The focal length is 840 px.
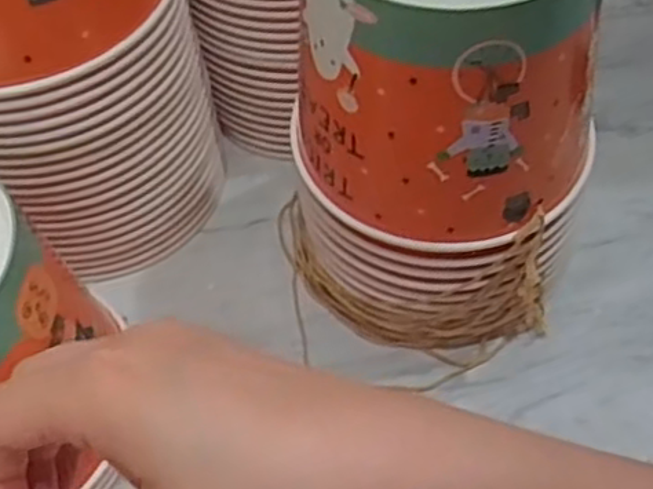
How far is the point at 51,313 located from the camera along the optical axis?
387 mm

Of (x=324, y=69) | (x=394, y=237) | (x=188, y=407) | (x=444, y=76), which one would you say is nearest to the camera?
(x=188, y=407)

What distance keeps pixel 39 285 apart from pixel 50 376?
0.139 meters

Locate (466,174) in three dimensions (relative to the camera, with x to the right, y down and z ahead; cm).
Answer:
(6.3, -3.2, 37.3)

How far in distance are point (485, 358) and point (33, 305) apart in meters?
0.245

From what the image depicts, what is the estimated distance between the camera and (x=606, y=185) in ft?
1.747

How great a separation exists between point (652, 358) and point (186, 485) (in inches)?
12.82

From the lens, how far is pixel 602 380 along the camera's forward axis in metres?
0.467

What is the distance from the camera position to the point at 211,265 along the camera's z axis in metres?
0.530

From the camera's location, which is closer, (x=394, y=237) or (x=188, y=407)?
(x=188, y=407)

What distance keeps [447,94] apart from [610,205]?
0.231 m

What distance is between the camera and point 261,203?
55.9 centimetres

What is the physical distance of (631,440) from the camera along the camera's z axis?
444 mm

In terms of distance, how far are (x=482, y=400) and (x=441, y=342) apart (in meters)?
0.039

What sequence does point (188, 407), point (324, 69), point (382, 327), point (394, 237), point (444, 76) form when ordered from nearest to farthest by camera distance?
point (188, 407), point (444, 76), point (324, 69), point (394, 237), point (382, 327)

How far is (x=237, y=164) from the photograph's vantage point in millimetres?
584

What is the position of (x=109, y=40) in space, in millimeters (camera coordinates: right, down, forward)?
(-106, -100, 413)

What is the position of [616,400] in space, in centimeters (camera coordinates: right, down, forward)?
(15.9, 8.5, 45.8)

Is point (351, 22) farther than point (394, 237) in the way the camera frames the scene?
No

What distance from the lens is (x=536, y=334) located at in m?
0.483

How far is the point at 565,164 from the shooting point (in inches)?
15.53

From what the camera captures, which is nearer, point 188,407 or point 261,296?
point 188,407
